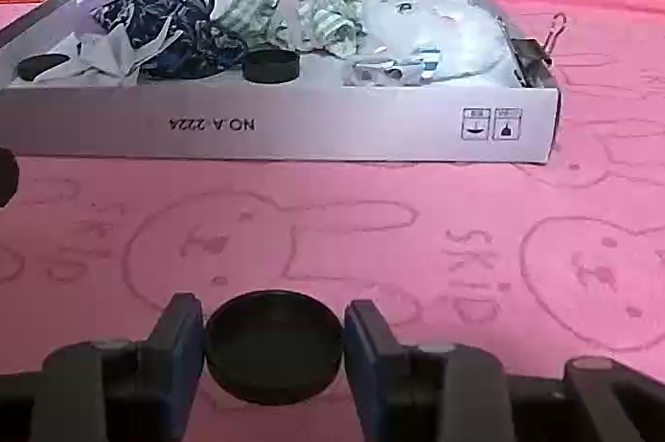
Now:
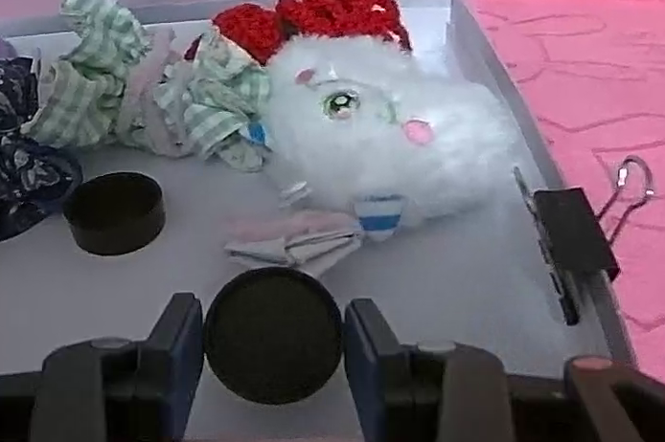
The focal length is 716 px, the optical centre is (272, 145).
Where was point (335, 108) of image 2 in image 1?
[402, 9]
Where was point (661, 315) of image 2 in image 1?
[588, 120]
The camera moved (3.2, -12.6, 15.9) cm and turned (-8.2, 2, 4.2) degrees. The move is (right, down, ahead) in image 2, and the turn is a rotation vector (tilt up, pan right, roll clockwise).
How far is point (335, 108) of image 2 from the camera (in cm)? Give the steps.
Match in image 1: (402, 9)
Lens distortion: small
Without the rotation = (402, 9) rotated by (8.2, -2, -4.2) degrees = (366, -108)
Disparity in y = -108 - 108 = -216 px
Pixels from centre = -108 - 145 = -253 px
Depth = (focal length * move down - pixels from centre * move ahead) / disparity = (716 * (-12.6) - (-253) * 15.9) / (-216) = (-9021.6 - (-4022.7)) / (-216) = -4998.9 / (-216) = 23.1 cm
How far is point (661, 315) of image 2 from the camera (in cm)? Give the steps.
Match in image 1: (588, 120)
Lens distortion: too large to triangulate
Depth by eye ≈ 18.8 cm
